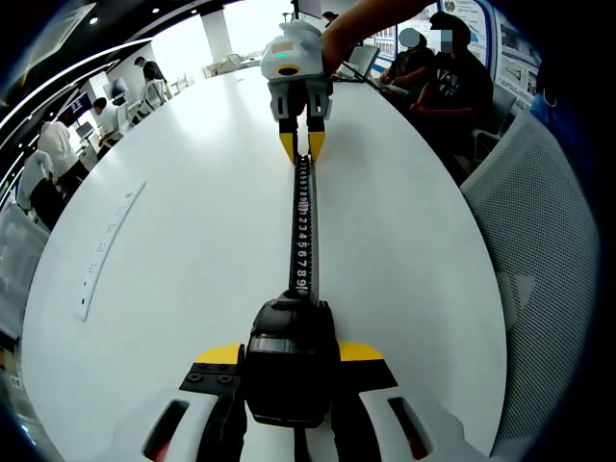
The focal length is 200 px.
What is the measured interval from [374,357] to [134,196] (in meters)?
0.452

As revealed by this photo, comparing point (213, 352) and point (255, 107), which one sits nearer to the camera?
point (213, 352)

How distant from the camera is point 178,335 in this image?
16.5 centimetres

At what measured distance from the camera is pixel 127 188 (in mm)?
339

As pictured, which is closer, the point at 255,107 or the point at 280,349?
the point at 280,349

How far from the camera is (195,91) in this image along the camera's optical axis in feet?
2.793

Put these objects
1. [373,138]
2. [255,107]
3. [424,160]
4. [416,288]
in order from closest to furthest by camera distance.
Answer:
[416,288] < [424,160] < [373,138] < [255,107]

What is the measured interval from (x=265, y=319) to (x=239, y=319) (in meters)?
0.088

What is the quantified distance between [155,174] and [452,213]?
0.527 meters

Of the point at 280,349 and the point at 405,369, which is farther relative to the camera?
the point at 405,369

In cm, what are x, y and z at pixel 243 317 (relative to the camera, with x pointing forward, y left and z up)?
(17.3, 4.6, -6.6)

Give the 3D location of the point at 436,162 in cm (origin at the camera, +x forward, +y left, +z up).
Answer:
(26.8, -24.0, 13.9)

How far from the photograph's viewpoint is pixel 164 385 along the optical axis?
0.136 m

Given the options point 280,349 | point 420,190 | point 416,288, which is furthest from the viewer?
point 420,190

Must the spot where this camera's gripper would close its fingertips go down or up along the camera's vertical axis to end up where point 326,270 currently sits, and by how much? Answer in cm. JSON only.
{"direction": "up", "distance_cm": 3.3}

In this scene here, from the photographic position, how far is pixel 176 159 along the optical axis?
355 mm

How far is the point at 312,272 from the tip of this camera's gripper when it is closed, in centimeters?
7.5

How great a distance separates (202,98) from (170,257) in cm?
84.3

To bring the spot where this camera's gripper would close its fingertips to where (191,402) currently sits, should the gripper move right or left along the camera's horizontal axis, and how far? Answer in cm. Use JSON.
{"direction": "left", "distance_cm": 3.9}

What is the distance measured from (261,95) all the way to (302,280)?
0.627 meters

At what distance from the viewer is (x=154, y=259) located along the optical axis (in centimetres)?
21.9

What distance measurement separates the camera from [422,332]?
145 mm

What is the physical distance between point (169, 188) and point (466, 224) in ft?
1.497

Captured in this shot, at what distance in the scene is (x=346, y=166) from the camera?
26.9cm

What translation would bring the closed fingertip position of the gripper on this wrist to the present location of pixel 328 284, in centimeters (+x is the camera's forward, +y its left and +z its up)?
(6.6, -2.7, 2.2)

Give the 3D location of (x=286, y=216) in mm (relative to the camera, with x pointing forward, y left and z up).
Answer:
(230, 10, 31)

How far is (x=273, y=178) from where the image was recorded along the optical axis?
0.269 m
